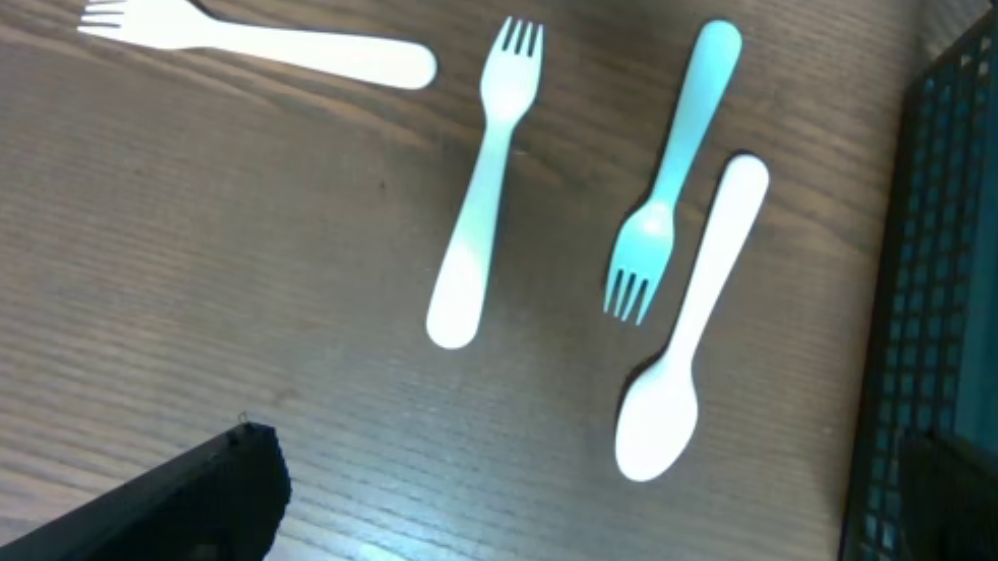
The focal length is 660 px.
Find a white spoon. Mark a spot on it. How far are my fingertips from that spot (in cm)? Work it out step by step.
Where the fingertips would meet: at (577, 462), depth ≈ 9.5 cm
White spoon: at (657, 409), depth ≈ 29.3 cm
Ahead = object depth - fingertip depth = 29.3 - 9.5 = 19.8 cm
Right of the fingertips ≈ 3.3 cm
Down from the fingertips ≈ 4.7 cm
Distance = sqrt(ahead^2 + right^2 + down^2) = sqrt(19.8^2 + 3.3^2 + 4.7^2) = 20.6 cm
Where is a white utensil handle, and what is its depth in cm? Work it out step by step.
Position in the image: (383, 61)
Edge pixels: (214, 33), (435, 70)
Apparent size = sqrt((435 - 214)^2 + (70 - 33)^2) = 224 px
True size ≈ 10.2 cm
Distance from the camera = focal length * true size / apparent size = 660 * 10.2 / 224 = 30.1 cm
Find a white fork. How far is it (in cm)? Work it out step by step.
Position in the image: (147, 17)
Edge pixels: (85, 7), (436, 66)
Apparent size = sqrt((436 - 85)^2 + (66 - 7)^2) = 356 px
True size ≈ 16.0 cm
Distance from the camera = focal length * true size / apparent size = 660 * 16.0 / 356 = 29.7 cm
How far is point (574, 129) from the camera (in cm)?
31.8
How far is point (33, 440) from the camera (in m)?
0.264
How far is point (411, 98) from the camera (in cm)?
31.0
